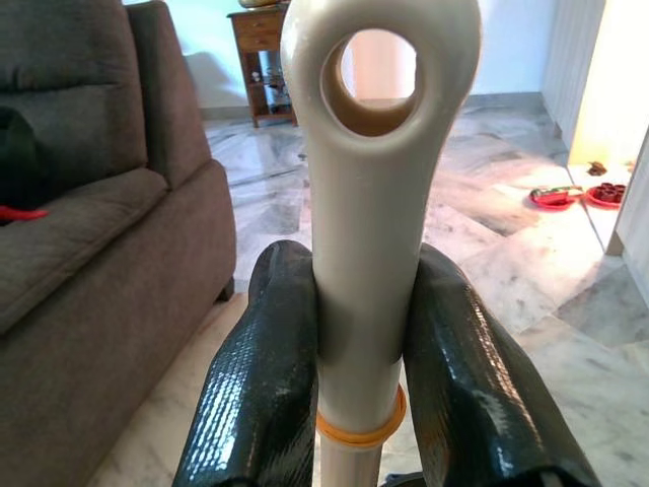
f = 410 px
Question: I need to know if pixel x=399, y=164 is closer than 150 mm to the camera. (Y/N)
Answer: Y

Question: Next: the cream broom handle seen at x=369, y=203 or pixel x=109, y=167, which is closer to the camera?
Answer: The cream broom handle seen at x=369, y=203

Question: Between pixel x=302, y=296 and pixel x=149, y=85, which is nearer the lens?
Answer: Pixel x=302, y=296

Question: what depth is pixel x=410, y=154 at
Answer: 61 mm

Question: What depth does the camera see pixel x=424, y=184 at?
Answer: 67 mm

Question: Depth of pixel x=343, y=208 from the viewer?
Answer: 67 mm

